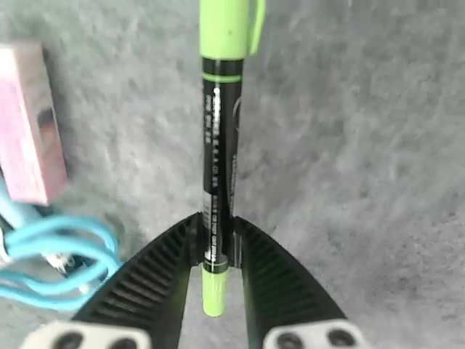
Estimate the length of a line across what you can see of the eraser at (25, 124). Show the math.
Physical span ≈ 6.0 cm
Opposite edges: (11, 44), (39, 204)
Span in pixels = √((39 - 11)² + (204 - 44)²) = 162 px
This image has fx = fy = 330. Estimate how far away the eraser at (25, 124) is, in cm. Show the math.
Distance from the camera = focal length × physical span / span in pixels = 330 × 6.0 / 162 = 12.2 cm
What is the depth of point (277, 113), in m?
0.126
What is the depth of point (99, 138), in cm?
13.4
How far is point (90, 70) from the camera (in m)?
0.122
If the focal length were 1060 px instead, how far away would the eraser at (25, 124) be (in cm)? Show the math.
Distance from the camera = focal length × physical span / span in pixels = 1060 × 6.0 / 162 = 39.3 cm
